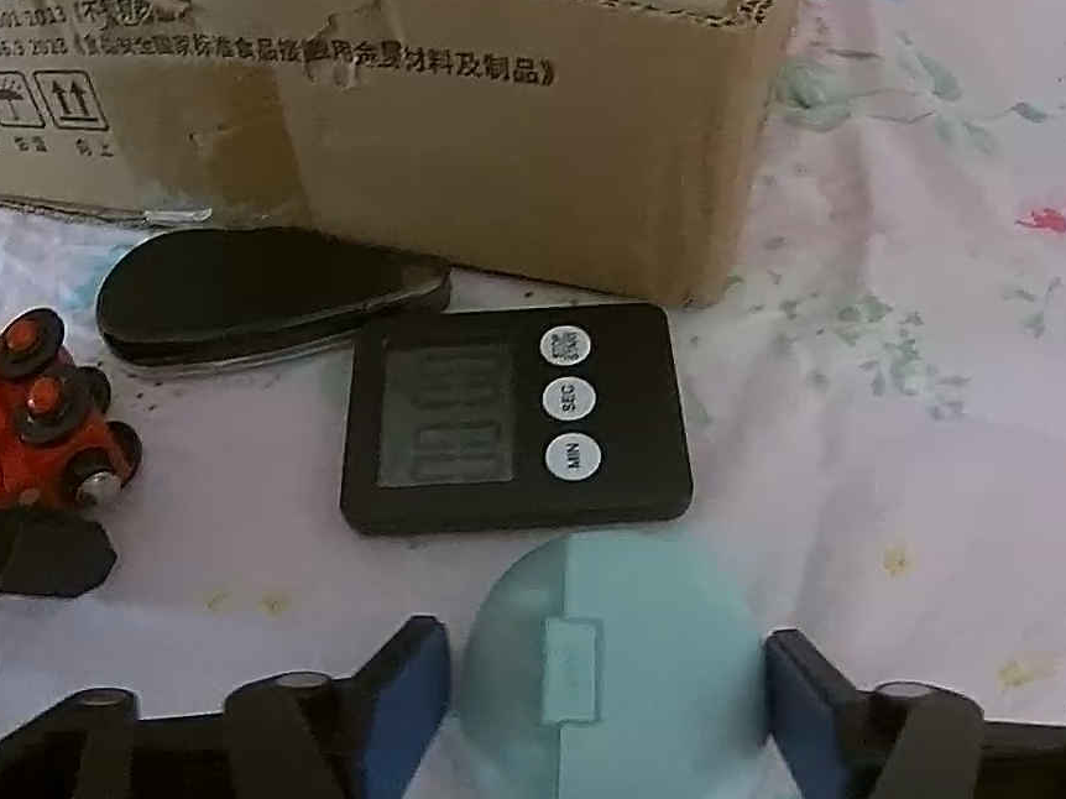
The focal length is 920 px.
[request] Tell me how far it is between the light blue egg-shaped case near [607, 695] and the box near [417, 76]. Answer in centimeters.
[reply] 11.9
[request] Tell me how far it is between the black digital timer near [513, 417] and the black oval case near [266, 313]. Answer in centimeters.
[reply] 6.2
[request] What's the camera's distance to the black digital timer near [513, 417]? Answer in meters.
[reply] 0.185
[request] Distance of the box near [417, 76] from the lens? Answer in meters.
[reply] 0.166
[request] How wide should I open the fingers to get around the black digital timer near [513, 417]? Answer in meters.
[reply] 0.069
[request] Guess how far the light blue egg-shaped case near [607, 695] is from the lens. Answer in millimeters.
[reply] 128
